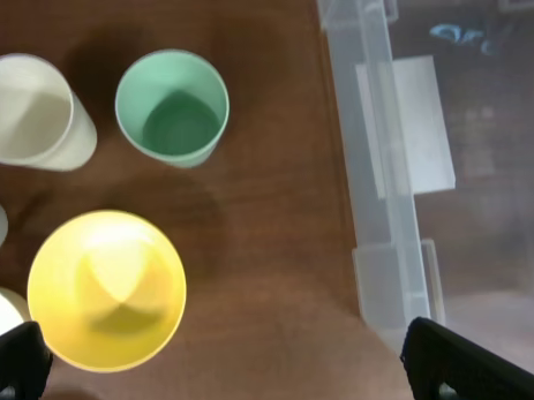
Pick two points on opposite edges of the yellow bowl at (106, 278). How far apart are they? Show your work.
Real span ≈ 12.0 cm
Opposite edges: (106, 211), (106, 371)
Span in the image = 371 − 211 = 160 px
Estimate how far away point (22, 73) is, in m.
0.273
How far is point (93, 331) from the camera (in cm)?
31.7
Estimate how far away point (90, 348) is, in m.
0.299
